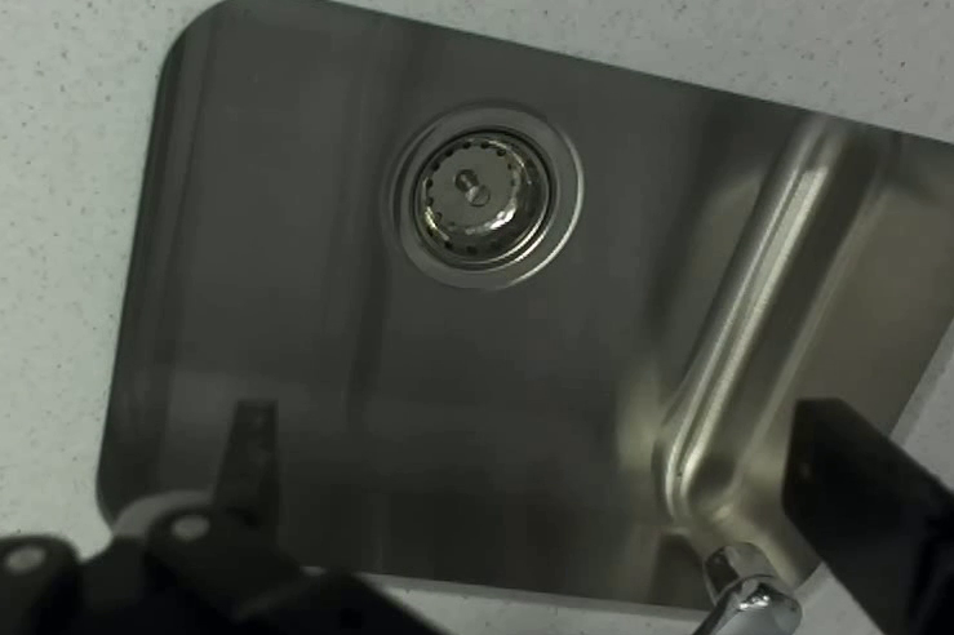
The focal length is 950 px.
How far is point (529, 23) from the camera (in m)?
0.36
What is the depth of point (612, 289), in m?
0.58
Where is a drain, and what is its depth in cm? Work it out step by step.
Pixel: (487, 187)
Edge pixels: (390, 196), (580, 196)
Apparent size = 580 - 390 = 190 px
Actual size ~ 11.3 cm
Distance = focal length * actual size / apparent size = 950 * 11.3 / 190 = 56.5 cm
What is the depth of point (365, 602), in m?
0.10
